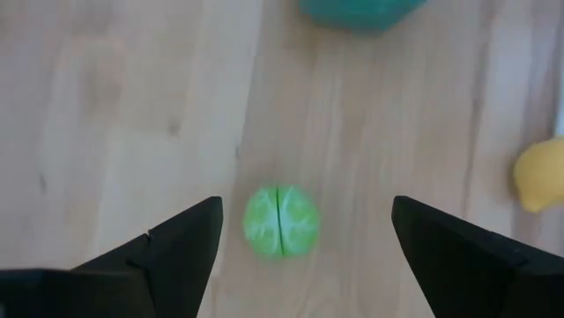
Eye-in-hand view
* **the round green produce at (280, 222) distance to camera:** 18.9cm.
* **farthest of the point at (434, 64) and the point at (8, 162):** The point at (434, 64).
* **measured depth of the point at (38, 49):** 19.9cm.
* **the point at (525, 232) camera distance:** 23.9cm.
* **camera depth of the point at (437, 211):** 9.1cm.
